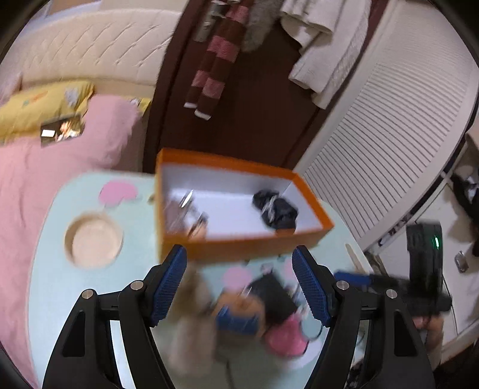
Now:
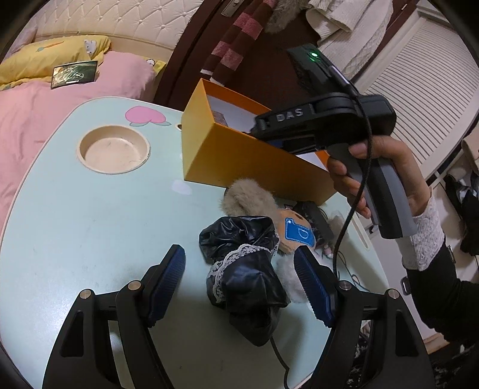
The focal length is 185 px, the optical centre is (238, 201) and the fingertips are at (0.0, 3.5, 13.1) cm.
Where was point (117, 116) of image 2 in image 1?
[92, 198]
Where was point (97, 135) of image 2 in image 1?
[78, 224]
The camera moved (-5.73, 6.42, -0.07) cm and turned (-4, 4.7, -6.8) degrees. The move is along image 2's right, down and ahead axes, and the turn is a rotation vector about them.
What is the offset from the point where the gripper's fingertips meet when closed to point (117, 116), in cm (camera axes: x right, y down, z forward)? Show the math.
Same point in image 1: (92, 198)
Lens distortion: too large to triangulate
Depth ≈ 17.2 cm
Right of the camera ≈ -14.9 cm
Down from the camera ≈ -10.4 cm
From the fingertips = (right, down, depth) − fingertips = (-14.9, -10.4, 17.2) − (0.0, 3.5, 13.1) = (-14.9, -13.9, 4.1) cm
Would closing now pinch that exact spot? no
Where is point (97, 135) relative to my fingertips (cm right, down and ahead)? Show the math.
Same point in image 1: (78, 224)
Lens distortion: too large to triangulate
Depth ≈ 13.9 cm
Right of the camera ≈ -14.4 cm
Down from the camera ≈ -6.8 cm
From the fingertips = (right, down, depth) − fingertips = (-14.4, -6.8, 13.9) − (0.0, 3.5, 13.1) = (-14.4, -10.3, 0.8) cm
Would closing now pinch that exact spot? no
